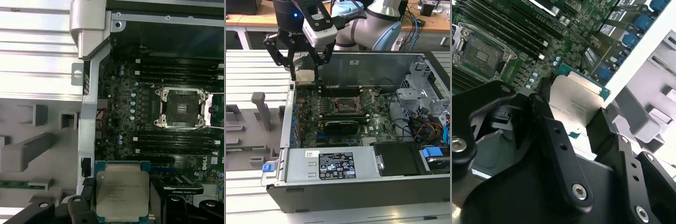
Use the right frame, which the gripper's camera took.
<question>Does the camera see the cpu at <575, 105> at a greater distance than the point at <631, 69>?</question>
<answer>No</answer>
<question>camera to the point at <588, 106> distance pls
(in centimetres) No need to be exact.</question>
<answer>15 cm</answer>
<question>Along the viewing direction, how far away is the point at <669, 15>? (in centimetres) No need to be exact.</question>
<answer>15 cm</answer>
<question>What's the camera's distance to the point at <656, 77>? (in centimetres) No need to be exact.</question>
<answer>35 cm</answer>
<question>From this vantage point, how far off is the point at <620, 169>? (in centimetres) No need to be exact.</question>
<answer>9 cm</answer>
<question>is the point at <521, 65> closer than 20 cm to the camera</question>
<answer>No</answer>
